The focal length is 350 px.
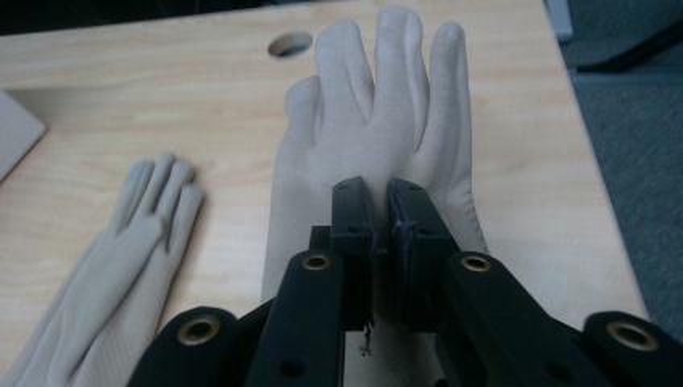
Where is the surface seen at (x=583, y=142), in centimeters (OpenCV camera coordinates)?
(16.3, -3.4, 23.3)

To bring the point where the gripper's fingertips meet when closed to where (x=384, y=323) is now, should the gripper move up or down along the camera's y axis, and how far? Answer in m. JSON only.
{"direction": "down", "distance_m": 0.025}

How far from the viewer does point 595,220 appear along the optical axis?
0.200 metres

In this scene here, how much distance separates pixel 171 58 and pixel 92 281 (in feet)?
0.913

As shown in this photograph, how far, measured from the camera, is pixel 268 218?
0.244 metres

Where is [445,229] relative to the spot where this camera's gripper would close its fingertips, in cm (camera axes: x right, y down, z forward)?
(1.5, 0.2, -3.4)

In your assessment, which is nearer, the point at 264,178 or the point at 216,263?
the point at 216,263

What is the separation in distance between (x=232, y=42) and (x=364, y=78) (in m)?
0.318

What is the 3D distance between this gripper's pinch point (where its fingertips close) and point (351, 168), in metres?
0.018

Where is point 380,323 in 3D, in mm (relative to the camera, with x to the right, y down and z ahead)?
(10, 31, 84)

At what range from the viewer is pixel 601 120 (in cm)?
101.6

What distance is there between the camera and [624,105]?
3.379ft

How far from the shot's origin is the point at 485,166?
236mm

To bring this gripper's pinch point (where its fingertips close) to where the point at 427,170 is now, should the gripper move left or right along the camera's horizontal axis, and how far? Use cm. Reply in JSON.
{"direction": "right", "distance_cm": 2.2}

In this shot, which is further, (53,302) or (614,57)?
(614,57)

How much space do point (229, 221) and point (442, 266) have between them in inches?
7.89

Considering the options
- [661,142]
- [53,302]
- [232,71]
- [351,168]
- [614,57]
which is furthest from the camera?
[614,57]

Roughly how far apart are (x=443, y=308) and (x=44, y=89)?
0.526 metres

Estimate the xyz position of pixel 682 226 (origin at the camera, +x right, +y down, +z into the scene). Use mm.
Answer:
(793, 78, 810)

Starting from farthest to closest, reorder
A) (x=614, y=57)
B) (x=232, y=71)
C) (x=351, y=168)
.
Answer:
1. (x=614, y=57)
2. (x=232, y=71)
3. (x=351, y=168)

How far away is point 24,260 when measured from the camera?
0.863 ft

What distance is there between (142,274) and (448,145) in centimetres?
20.0

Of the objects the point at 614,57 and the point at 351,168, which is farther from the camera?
the point at 614,57

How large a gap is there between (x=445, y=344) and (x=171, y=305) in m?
0.199

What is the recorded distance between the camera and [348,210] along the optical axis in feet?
0.285

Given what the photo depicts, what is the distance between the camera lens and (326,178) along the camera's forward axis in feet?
0.408

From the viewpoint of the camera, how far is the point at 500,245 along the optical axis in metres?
0.202
